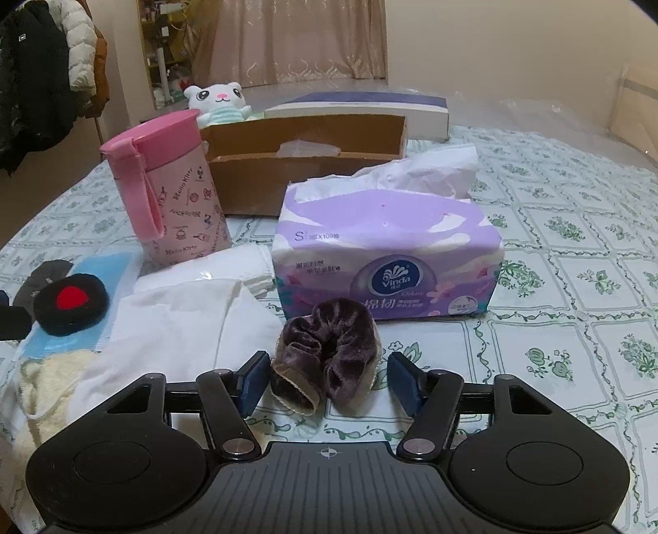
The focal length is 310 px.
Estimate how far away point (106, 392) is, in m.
0.108
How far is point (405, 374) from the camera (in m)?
0.118
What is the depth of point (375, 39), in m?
1.453
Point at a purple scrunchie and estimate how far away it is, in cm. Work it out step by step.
Location: (327, 353)
Edges: (312, 413), (341, 298)
Apparent size = √((341 - 312)² + (413 - 298)²) = 119 px
True size ≈ 5.8 cm
Distance = focal length × true size / apparent size = 310 × 5.8 / 119 = 15.1 cm
